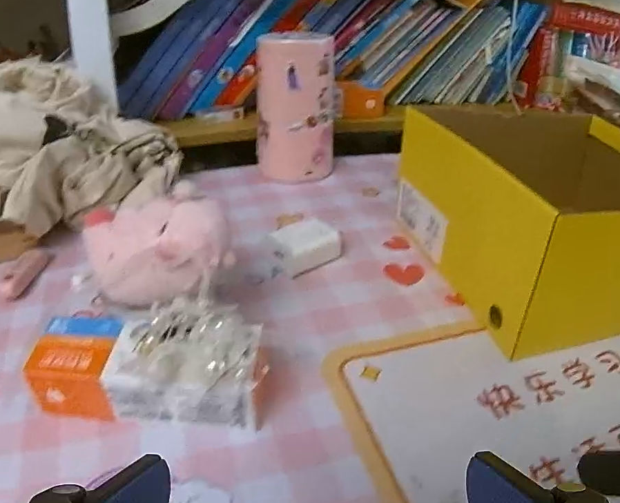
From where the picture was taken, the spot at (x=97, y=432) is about 28 centimetres away.
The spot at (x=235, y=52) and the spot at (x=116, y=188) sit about 26 centimetres from each other.
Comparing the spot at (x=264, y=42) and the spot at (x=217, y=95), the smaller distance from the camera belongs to the spot at (x=264, y=42).
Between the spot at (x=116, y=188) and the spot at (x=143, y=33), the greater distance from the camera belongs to the spot at (x=143, y=33).
